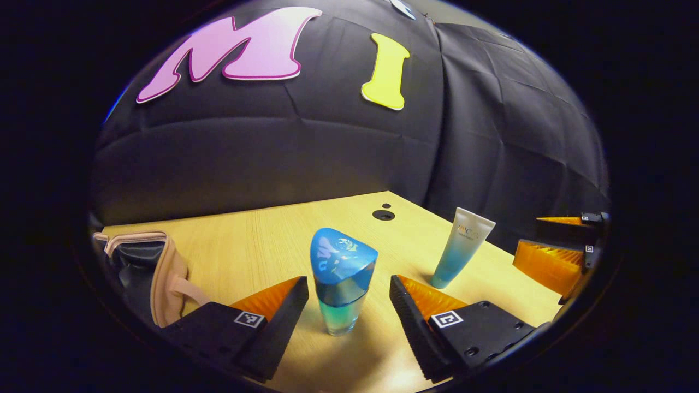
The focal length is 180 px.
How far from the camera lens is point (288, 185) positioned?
0.378m

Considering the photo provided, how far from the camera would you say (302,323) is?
14.5 cm

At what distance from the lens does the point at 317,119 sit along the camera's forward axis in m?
0.324

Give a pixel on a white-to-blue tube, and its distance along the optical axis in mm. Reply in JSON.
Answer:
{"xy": [463, 248], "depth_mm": 157}

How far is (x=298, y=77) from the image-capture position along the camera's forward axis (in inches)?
9.82

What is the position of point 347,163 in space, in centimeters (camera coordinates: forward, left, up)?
(42.7, 0.3, 10.4)

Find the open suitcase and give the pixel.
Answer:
(158, 267)

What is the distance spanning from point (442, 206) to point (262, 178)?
633 mm

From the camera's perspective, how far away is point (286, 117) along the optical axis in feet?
0.945

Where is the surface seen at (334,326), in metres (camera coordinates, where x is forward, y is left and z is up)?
(0.114, 0.012, -0.125)

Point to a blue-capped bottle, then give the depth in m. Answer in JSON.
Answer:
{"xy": [343, 278], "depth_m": 0.070}

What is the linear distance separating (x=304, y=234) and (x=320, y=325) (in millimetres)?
199

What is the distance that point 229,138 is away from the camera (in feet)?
0.822

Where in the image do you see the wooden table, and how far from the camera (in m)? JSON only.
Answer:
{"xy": [261, 240], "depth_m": 0.285}

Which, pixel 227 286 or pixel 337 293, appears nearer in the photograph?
pixel 337 293

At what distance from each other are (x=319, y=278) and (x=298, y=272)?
0.600ft

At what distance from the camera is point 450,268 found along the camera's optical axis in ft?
0.561

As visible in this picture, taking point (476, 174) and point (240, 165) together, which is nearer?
point (240, 165)

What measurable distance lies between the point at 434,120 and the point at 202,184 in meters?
0.700

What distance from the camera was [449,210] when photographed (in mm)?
603
